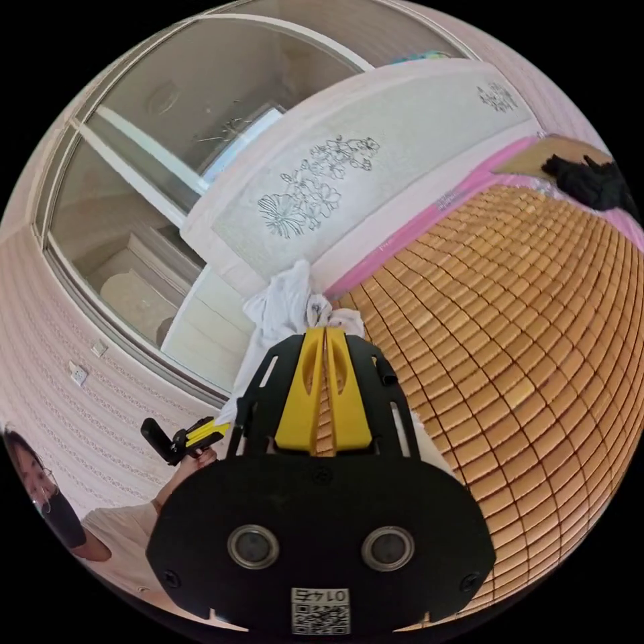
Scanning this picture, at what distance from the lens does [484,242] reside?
0.262 metres

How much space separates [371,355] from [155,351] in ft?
4.268

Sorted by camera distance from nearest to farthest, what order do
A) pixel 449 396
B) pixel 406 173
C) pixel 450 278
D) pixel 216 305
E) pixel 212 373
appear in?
pixel 449 396
pixel 450 278
pixel 406 173
pixel 216 305
pixel 212 373

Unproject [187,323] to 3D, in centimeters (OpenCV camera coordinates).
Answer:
(-70.4, -2.5, 83.4)

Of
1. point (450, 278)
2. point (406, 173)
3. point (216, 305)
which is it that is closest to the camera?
point (450, 278)

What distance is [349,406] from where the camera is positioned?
0.069 m

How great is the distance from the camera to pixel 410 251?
0.418 metres

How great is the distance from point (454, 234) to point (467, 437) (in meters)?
0.404

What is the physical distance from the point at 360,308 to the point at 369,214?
304 mm

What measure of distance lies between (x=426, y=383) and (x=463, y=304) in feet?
0.443

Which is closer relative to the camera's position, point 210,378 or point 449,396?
point 449,396

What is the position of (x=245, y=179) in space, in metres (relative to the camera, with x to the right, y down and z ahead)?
(-0.230, -0.441, 0.432)

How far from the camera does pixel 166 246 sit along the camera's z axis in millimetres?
1627

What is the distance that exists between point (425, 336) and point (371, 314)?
138mm

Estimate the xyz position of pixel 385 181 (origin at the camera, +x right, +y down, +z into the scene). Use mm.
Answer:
(184, -431, 441)

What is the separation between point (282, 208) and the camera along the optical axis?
1.576ft

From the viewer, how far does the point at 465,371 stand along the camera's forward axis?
0.652ft

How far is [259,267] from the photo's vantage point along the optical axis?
56.5 cm

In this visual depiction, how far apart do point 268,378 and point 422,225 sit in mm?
567

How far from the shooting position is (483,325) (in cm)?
20.6

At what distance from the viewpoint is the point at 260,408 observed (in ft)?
0.222

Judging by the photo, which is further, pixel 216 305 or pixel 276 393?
pixel 216 305

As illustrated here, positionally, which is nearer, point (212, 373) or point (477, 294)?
point (477, 294)
